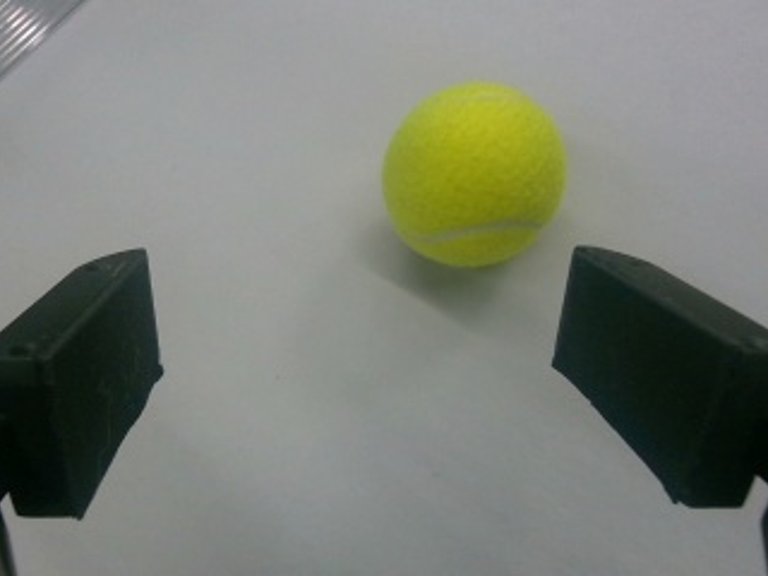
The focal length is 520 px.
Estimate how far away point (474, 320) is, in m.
0.206
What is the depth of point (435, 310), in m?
0.212
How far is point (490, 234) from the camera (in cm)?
17.5
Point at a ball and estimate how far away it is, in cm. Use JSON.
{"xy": [474, 171], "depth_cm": 16.6}
